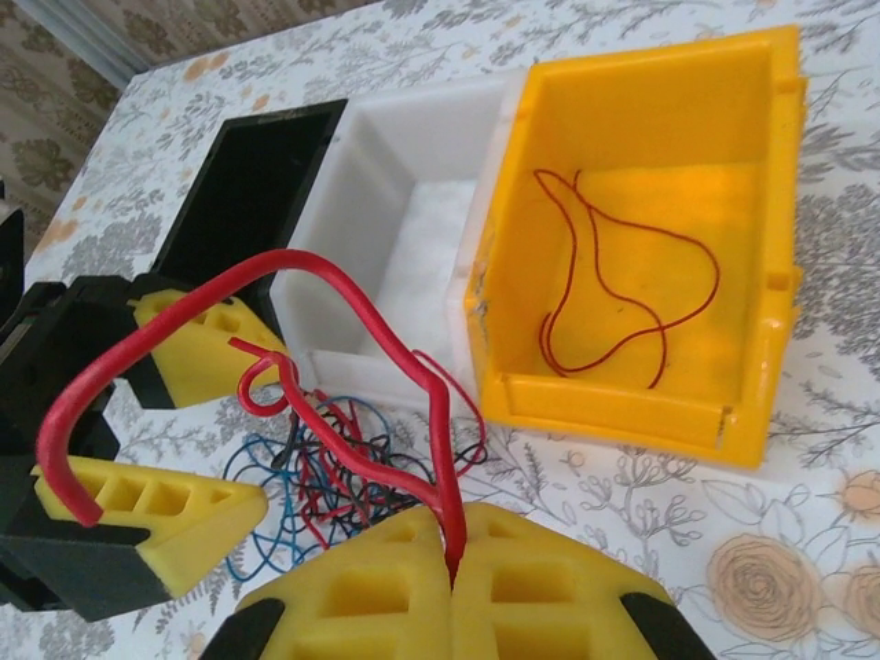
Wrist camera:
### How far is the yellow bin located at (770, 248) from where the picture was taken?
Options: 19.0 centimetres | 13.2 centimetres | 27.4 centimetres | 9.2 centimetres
19.0 centimetres

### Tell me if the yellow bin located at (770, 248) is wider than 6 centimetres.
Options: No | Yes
Yes

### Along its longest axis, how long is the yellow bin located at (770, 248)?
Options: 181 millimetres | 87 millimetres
181 millimetres

